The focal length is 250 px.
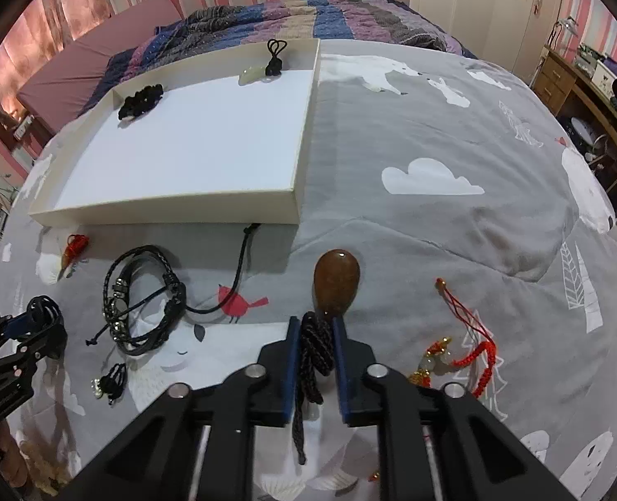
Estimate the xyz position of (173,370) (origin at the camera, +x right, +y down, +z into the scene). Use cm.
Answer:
(-7.9, 6.9, 12.1)

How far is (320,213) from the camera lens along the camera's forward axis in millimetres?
156

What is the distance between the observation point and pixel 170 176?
0.18 meters

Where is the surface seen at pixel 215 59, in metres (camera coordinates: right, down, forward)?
(-0.116, -0.237, 0.235)

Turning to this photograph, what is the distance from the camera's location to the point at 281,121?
19.6 cm

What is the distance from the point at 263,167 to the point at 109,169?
0.606ft

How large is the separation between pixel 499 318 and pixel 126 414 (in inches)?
9.64

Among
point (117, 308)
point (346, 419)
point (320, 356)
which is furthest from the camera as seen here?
point (117, 308)

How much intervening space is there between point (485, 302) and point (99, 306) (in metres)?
0.26

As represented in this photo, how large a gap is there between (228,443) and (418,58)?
1.329 feet

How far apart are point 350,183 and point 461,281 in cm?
9.5

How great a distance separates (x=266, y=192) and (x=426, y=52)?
1.175ft

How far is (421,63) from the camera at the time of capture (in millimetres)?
241

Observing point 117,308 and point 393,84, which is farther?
point 393,84

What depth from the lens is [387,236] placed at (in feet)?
0.48

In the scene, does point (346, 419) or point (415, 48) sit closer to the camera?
point (346, 419)

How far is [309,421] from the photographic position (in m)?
0.11

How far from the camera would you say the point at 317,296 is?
131mm

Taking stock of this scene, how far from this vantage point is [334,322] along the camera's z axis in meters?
0.11

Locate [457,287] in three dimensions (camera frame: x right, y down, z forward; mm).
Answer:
(87, 21, 130)

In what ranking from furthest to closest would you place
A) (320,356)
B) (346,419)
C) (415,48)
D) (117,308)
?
(415,48) → (117,308) → (320,356) → (346,419)

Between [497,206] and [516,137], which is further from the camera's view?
[516,137]

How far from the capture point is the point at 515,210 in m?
0.15
